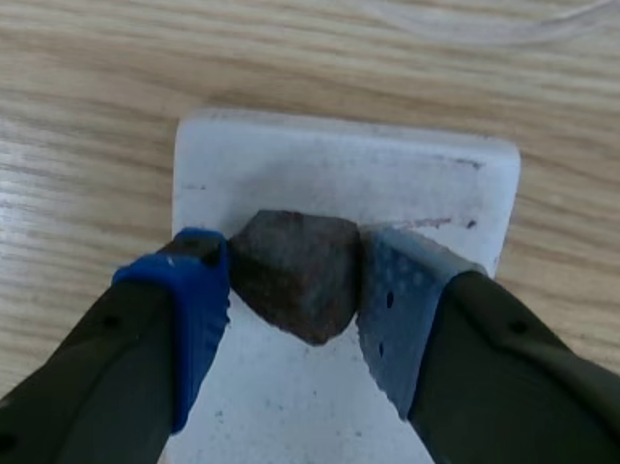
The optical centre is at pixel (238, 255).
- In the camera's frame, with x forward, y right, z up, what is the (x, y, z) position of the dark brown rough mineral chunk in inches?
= [5.1, 0.5, -0.1]
